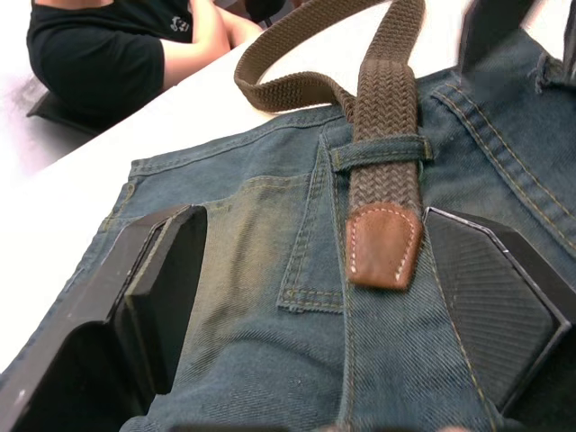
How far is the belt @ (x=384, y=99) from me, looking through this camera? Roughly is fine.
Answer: It's 7 inches away.
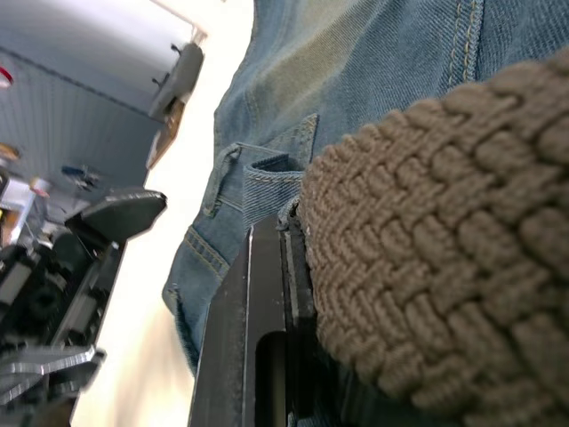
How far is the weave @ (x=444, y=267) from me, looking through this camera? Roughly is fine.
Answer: It's 2 inches away.
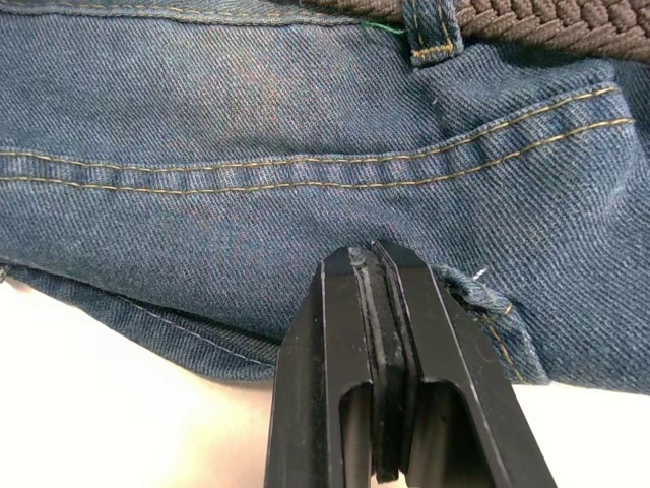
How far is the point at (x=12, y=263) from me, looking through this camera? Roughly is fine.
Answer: It's 4 inches away.
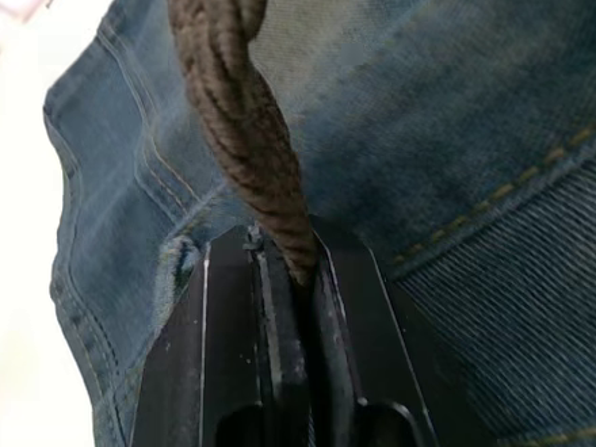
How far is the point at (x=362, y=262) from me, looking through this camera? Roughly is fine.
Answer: It's 3 inches away.
